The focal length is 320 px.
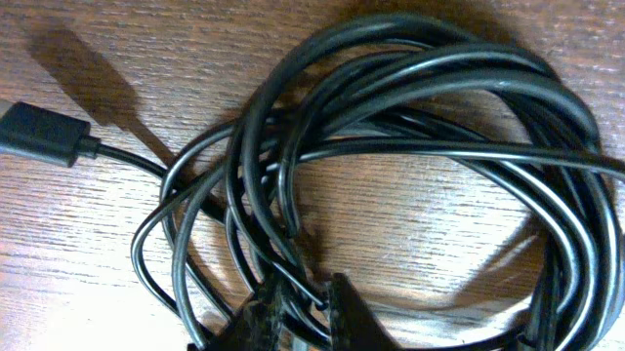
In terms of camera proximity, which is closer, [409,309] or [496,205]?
[496,205]

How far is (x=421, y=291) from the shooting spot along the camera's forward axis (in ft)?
0.346

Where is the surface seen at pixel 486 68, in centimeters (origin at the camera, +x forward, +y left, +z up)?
(6.2, -3.4, 2.1)

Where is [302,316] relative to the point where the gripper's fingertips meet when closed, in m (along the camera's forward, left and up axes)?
(0.008, 0.003, -0.012)

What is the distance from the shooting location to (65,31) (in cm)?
8.0

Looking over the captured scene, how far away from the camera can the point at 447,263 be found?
0.323 ft

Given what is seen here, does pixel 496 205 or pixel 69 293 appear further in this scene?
pixel 69 293

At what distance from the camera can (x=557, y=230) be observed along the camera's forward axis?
76 millimetres

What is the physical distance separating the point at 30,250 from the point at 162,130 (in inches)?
3.58

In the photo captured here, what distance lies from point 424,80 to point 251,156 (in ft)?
0.136

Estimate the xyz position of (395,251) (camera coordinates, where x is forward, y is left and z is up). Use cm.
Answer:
(9.9, -2.6, -2.3)

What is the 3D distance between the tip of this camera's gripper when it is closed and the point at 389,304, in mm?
34

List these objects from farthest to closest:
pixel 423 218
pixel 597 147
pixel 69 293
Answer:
pixel 69 293, pixel 423 218, pixel 597 147

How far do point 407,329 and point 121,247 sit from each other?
0.363 feet

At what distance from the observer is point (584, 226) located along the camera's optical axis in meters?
0.074

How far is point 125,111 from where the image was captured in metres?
0.089

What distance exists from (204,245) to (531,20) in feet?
0.362

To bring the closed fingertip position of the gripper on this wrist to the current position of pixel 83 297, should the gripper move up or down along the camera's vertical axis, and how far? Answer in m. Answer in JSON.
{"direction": "down", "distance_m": 0.020}

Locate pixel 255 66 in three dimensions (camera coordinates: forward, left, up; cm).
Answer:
(7.8, 1.4, 2.7)

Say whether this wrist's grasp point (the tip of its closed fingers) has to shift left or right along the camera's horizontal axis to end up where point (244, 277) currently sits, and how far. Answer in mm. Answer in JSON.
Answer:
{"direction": "left", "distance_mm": 22}

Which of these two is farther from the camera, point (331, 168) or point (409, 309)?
point (409, 309)

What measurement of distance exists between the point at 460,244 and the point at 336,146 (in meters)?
0.052

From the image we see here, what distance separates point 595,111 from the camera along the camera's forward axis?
0.233 feet

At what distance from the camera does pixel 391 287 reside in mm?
107

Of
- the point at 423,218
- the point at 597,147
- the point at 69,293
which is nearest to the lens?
the point at 597,147

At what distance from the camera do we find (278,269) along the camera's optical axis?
9.2 cm

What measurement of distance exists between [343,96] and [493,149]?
3.4 cm
